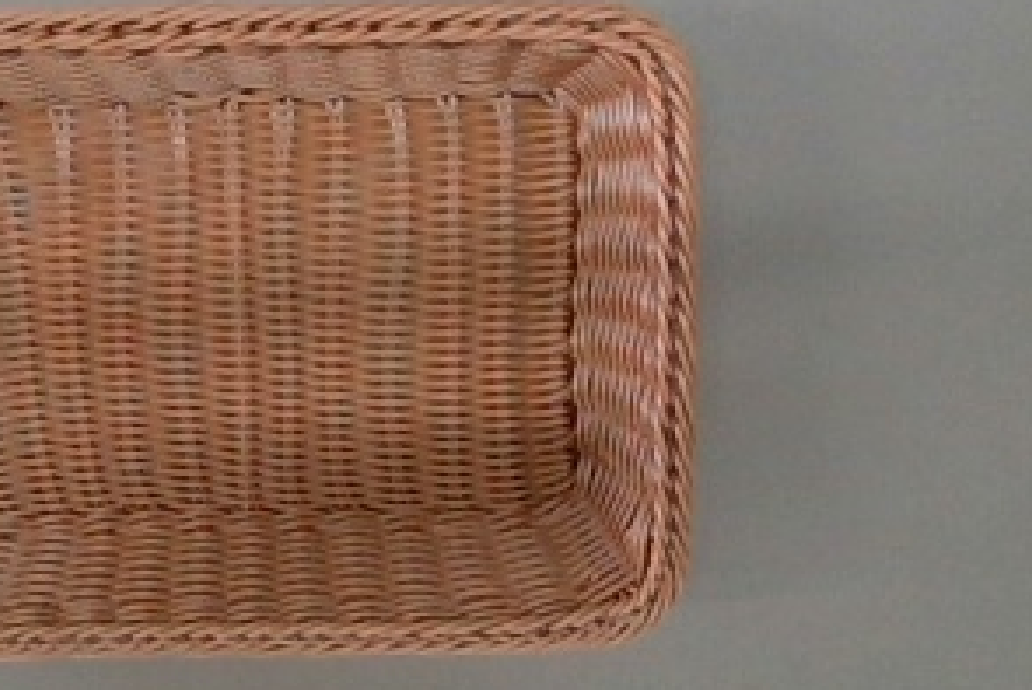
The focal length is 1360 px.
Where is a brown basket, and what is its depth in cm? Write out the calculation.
Pixel: (190, 330)
Endpoints: (207, 7), (217, 648)
Size in pixels = √((217 - 207)² + (648 - 7)²) = 641 px
Real size ≈ 23.8 cm
Distance = focal length × real size / size in pixels = 1360 × 23.8 / 641 = 50.5 cm
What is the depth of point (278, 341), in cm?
55.3
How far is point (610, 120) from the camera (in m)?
0.515
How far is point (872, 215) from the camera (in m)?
0.547
